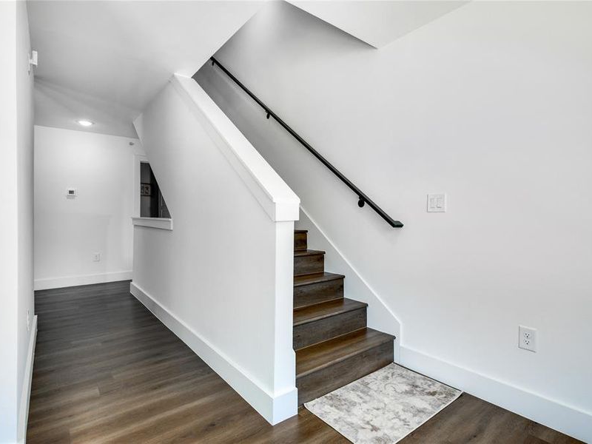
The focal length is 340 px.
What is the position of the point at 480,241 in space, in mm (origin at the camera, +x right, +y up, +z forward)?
(1048, -111, 1925)

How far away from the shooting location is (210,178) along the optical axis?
94.3 inches

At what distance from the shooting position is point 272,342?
1.74 metres

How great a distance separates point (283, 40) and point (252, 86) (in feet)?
2.09

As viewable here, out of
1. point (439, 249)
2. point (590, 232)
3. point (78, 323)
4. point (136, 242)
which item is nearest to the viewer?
point (590, 232)

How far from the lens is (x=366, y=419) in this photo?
1714mm

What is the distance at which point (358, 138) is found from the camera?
2596 millimetres

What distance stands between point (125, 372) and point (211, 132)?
1.71 m

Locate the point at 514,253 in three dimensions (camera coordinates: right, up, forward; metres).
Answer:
(1.16, -0.17, 1.80)

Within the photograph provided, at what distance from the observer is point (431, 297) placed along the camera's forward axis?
2162 millimetres

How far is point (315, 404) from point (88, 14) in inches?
102

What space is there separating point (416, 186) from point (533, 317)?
0.97m

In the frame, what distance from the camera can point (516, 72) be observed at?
5.77 ft

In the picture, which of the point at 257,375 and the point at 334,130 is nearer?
the point at 257,375

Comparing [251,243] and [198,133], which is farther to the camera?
[198,133]

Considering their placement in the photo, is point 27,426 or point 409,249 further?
point 409,249

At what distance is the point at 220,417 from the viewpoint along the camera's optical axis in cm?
176

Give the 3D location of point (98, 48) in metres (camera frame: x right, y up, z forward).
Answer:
(-1.39, 1.21, 2.41)

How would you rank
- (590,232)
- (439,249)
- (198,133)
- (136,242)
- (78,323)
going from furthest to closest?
(136,242) → (78,323) → (198,133) → (439,249) → (590,232)

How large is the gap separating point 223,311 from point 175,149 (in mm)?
1575

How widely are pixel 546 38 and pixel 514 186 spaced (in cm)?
73

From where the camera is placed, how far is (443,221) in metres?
2.09

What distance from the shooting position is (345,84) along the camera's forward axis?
2.69 meters
